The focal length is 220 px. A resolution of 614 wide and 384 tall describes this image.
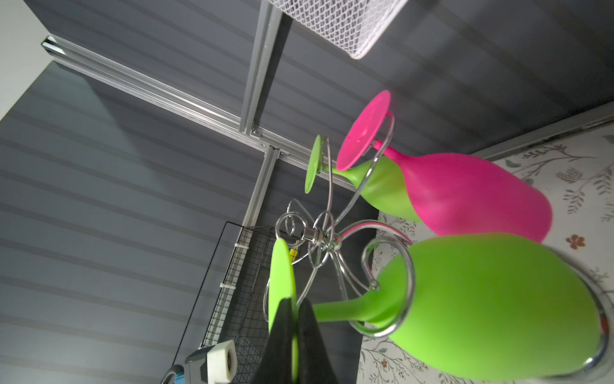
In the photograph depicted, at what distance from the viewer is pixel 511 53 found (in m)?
0.28

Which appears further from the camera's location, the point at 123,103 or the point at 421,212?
the point at 123,103

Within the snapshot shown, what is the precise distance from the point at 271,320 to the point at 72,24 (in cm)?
68.7

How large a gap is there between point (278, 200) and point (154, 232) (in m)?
0.31

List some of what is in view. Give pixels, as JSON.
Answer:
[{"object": "pink glass", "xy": [465, 196]}]

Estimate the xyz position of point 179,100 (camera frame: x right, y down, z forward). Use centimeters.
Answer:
(-30.5, -21.5, 56.8)

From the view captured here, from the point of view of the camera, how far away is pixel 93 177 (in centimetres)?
49.0

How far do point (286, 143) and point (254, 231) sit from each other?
25.1cm

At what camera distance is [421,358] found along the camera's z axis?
0.11 meters

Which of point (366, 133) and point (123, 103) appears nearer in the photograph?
point (366, 133)

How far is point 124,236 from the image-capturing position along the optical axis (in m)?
0.48

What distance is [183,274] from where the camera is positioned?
50.4 cm

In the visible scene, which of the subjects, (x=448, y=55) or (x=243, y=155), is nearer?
(x=448, y=55)

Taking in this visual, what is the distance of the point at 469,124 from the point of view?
40.5cm

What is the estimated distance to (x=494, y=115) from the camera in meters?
0.37

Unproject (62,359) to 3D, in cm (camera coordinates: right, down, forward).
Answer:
(-44.4, 30.8, 40.9)

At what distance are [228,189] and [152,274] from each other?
24.6 cm

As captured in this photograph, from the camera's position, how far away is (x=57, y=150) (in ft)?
1.57
